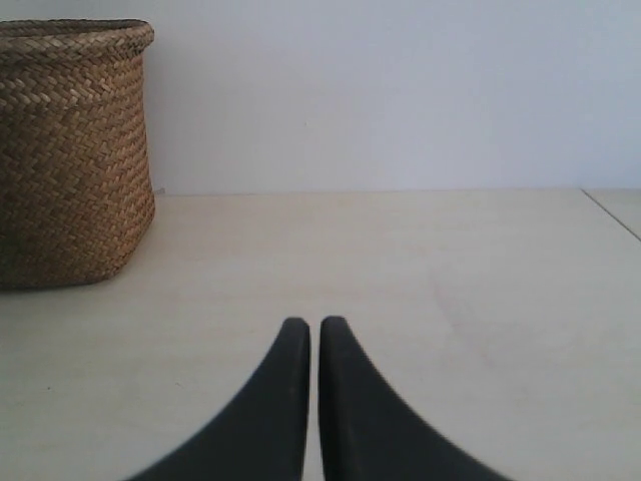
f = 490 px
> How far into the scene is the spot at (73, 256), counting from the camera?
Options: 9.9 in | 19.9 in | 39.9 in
19.9 in
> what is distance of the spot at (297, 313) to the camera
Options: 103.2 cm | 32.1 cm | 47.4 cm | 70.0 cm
47.4 cm
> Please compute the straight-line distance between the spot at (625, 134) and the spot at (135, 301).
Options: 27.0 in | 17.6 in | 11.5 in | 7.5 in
27.0 in
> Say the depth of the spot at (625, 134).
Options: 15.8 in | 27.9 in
27.9 in
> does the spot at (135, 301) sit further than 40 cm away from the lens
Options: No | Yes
Yes
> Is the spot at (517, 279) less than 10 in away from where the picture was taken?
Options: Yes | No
No
